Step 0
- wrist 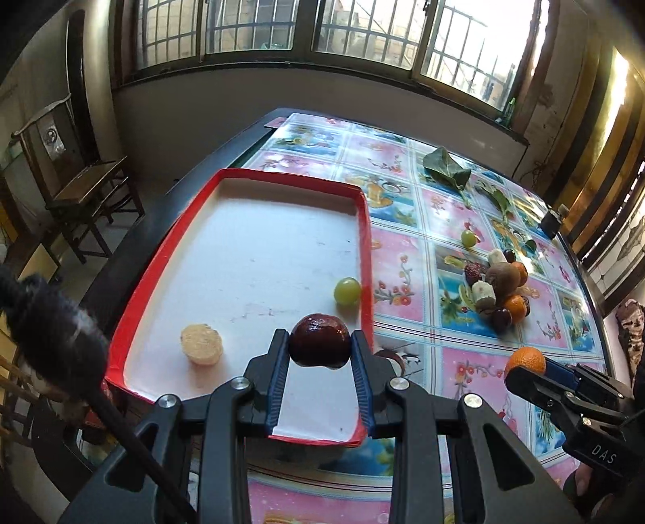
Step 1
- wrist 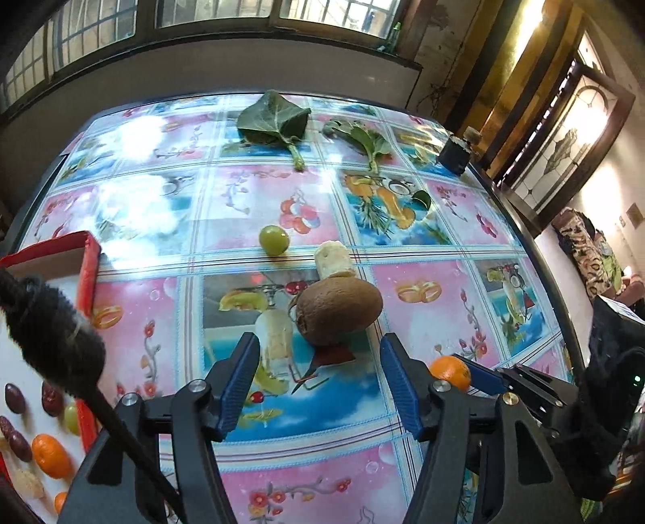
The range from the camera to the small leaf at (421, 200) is 29.3 cm.
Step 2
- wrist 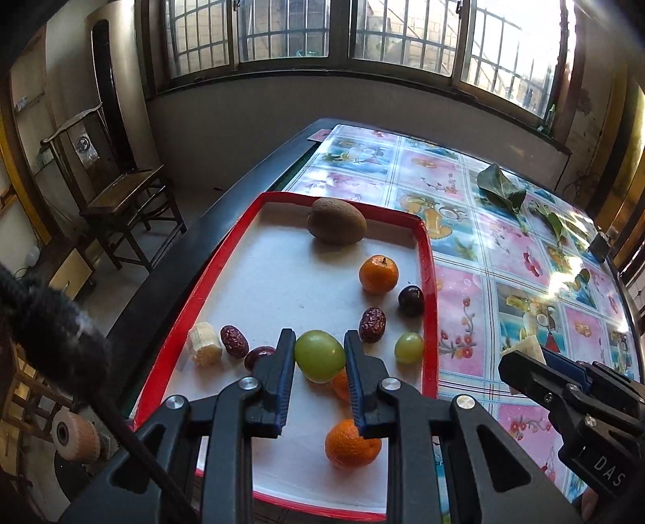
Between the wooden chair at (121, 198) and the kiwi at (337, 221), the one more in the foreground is the kiwi.
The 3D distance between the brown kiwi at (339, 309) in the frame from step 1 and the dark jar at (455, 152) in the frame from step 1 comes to 38.9 cm.
